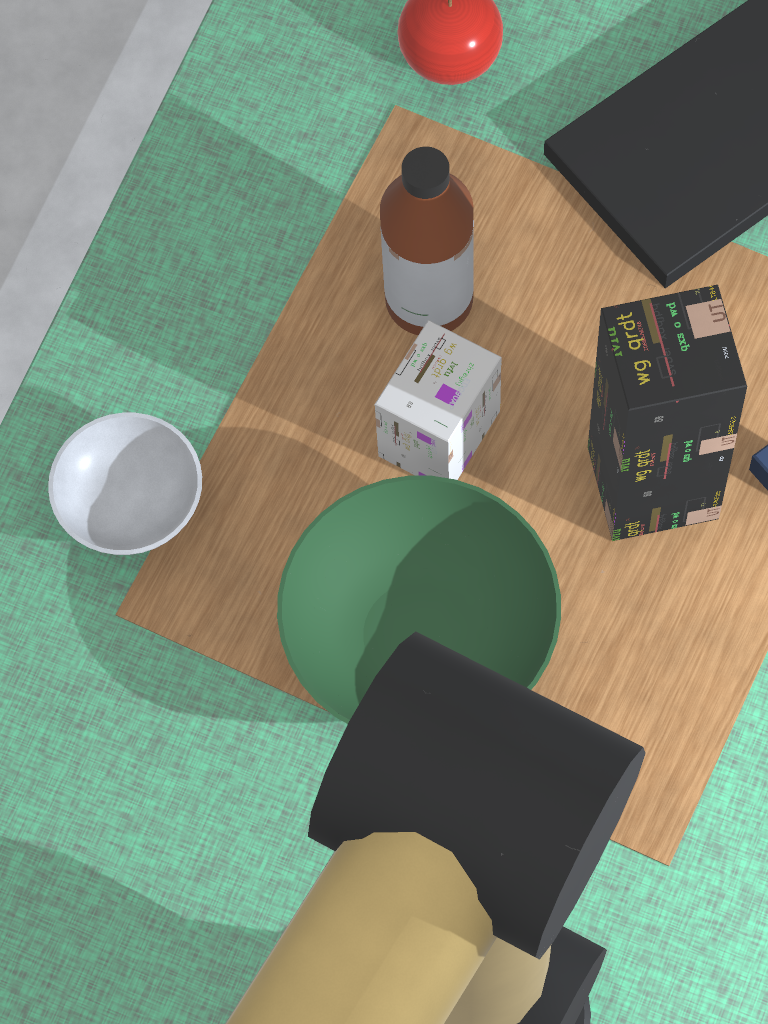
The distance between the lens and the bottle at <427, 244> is 1.81 m.
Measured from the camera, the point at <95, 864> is 1.79 m away.
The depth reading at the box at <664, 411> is 1.69 m.
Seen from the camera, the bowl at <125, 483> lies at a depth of 1.89 m.
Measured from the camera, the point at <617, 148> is 1.95 m away.
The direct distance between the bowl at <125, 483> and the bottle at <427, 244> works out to 0.26 m.
